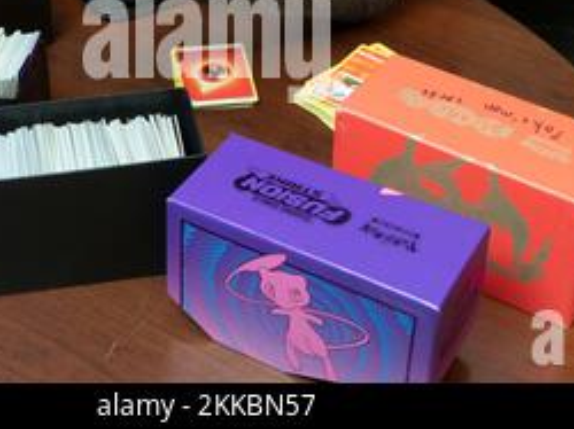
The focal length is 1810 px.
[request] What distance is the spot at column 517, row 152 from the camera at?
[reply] 1104 millimetres from the camera.
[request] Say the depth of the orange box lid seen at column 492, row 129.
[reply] 1127 millimetres from the camera.
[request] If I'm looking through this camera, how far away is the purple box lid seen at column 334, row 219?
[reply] Around 1064 millimetres.
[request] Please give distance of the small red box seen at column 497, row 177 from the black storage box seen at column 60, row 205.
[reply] I'd say 266 millimetres.
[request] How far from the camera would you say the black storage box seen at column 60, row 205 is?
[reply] Somewhere near 1110 millimetres.
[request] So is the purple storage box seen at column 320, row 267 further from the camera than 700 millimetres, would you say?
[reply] Yes.
